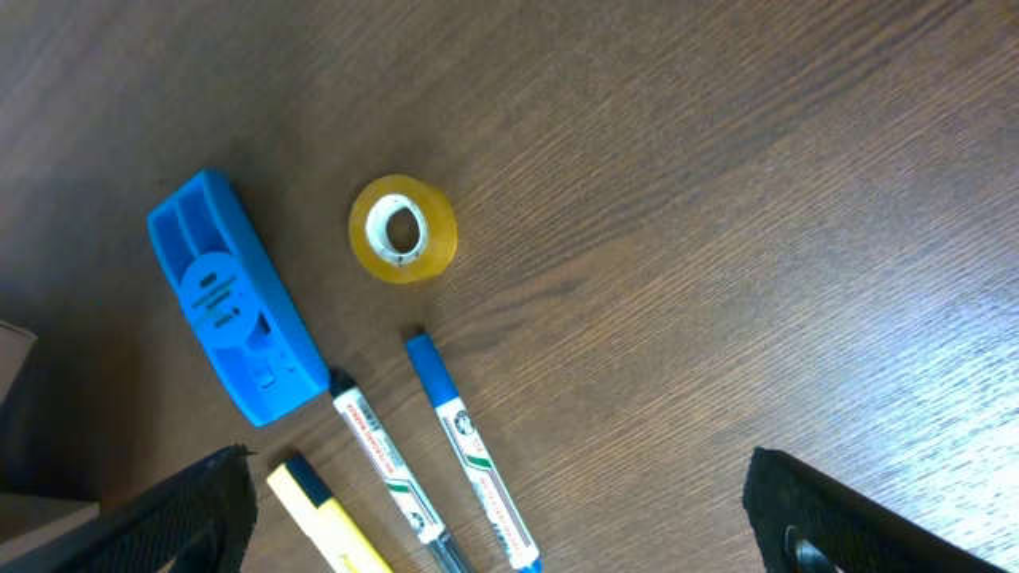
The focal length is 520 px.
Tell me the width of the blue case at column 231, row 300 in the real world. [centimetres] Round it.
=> 6 cm.
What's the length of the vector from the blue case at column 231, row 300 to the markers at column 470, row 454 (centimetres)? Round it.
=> 16 cm.
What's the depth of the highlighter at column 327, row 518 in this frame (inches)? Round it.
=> 12 in.
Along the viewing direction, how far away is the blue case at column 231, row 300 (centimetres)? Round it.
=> 29 cm.
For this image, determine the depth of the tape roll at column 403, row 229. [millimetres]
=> 285 mm.
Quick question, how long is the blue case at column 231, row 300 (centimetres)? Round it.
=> 15 cm.
